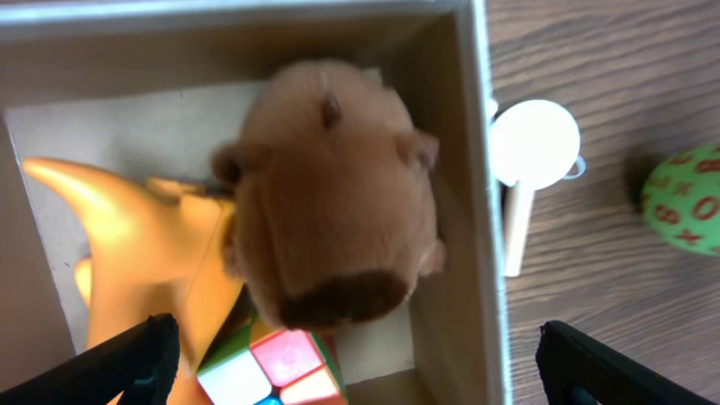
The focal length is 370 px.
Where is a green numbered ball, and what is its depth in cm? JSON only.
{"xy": [681, 190], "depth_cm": 20.6}
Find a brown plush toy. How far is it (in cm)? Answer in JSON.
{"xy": [326, 164], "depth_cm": 10.4}
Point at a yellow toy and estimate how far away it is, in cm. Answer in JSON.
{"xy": [151, 273], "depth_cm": 13.2}
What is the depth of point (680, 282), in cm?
26.2
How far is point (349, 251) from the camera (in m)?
0.101
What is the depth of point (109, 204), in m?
0.126
